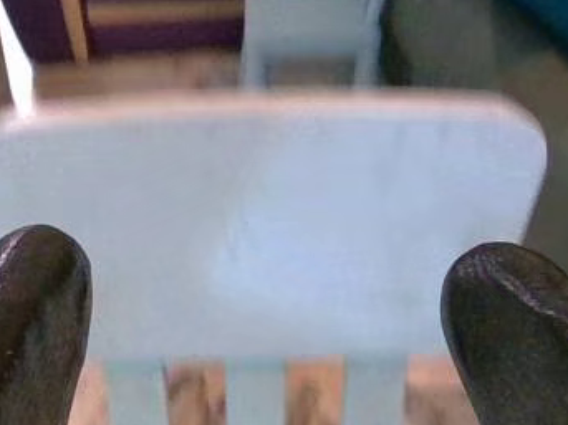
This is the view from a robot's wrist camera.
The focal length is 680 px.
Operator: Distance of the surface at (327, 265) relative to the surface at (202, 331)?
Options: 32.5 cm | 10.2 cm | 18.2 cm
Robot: 10.2 cm
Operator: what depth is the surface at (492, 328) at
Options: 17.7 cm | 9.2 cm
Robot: 9.2 cm
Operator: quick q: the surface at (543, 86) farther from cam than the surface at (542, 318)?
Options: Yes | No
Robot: Yes
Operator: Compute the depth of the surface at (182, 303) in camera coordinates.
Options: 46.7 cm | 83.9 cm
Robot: 46.7 cm
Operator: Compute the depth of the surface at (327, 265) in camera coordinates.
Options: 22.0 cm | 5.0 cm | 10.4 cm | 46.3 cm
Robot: 46.3 cm
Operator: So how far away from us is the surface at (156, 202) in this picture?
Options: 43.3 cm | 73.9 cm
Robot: 43.3 cm
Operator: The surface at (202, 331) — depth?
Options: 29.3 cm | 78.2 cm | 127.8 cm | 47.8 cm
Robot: 47.8 cm
